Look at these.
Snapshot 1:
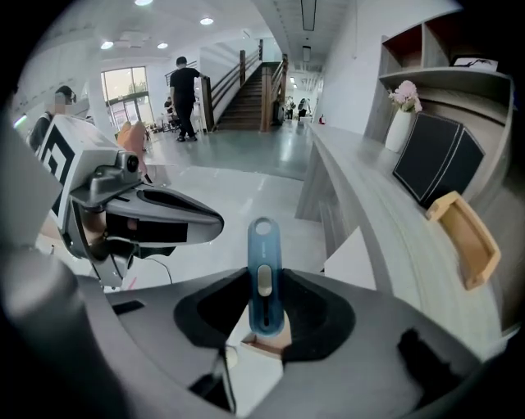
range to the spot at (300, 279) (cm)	7.8
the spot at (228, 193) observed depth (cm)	121.4
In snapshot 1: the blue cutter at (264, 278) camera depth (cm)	9.8
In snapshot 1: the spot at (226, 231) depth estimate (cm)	90.6
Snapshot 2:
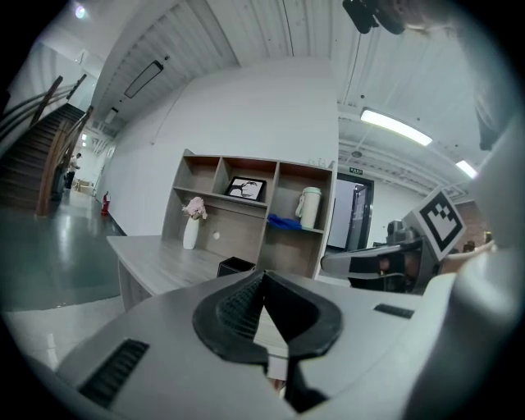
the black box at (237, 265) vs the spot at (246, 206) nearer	black box at (237, 265)
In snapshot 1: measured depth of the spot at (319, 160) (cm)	65.0
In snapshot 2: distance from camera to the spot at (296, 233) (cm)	61.8
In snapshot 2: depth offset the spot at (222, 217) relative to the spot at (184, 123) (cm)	-30.2
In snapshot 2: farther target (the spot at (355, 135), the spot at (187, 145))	spot at (355, 135)
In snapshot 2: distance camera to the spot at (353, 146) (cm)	198.5
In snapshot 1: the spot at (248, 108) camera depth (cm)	253.8
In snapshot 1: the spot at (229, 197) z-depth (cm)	118.4
